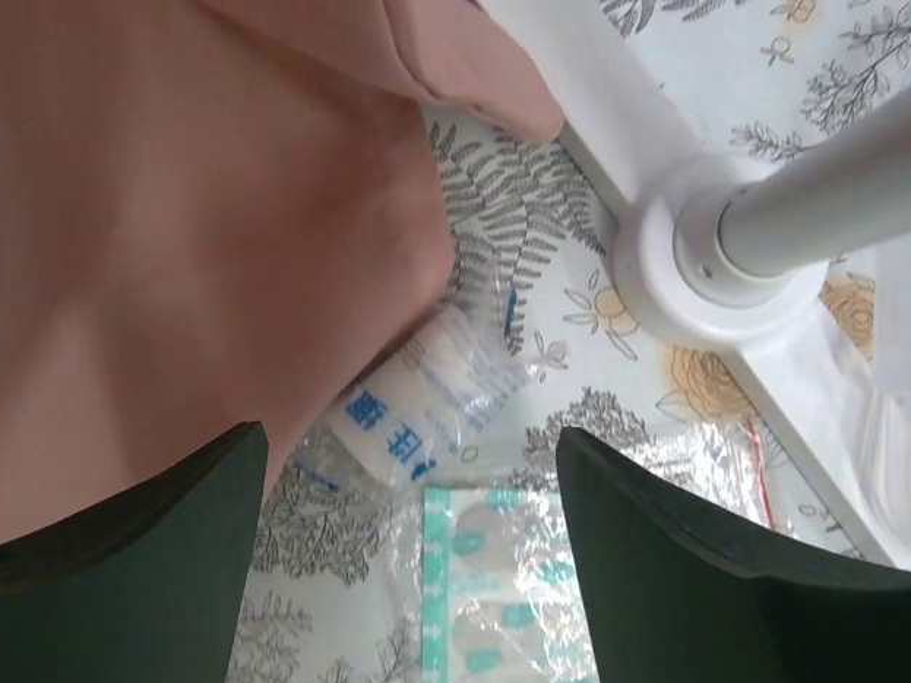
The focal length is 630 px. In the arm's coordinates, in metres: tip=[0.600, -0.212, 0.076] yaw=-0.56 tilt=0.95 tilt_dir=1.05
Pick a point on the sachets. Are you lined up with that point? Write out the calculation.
Sachets: pixel (433, 398)
Going straight down, the gripper lands at: (421, 431)
Error right in the picture: about 0.004 m
Error up in the picture: about 0.009 m
Picture right, in the arm's axes = (cos(yaw), sin(yaw)) = (cos(-0.56), sin(-0.56)) = (0.847, -0.531)
Picture up, in the arm's axes = (-sin(yaw), cos(yaw)) = (0.531, 0.847)
Move = error right * picture right + error up * picture up = 0.004 * (0.847, -0.531) + 0.009 * (0.531, 0.847) = (0.008, 0.005) m
Goal = tip + move = (0.600, -0.212) + (0.008, 0.005) = (0.608, -0.207) m
Distance to move = sqrt(0.008^2 + 0.005^2) = 0.009 m
Lined up (within 0.02 m)? 0.009 < 0.02, so yes
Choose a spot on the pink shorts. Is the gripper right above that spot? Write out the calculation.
Pink shorts: pixel (92, 220)
Going straight down, the gripper lands at: (421, 431)
Error right in the picture: about -0.105 m
Error up in the picture: about 0.065 m
Picture right, in the arm's axes = (cos(yaw), sin(yaw)) = (cos(-0.56), sin(-0.56)) = (0.847, -0.531)
Picture up, in the arm's axes = (-sin(yaw), cos(yaw)) = (0.531, 0.847)
Move = error right * picture right + error up * picture up = -0.105 * (0.847, -0.531) + 0.065 * (0.531, 0.847) = (-0.054, 0.111) m
Goal = tip + move = (0.600, -0.212) + (-0.054, 0.111) = (0.546, -0.101) m
Distance to move = sqrt((-0.054)^2 + 0.111^2) = 0.123 m
Lined up (within 0.02 m)? 0.123 >= 0.02, so no
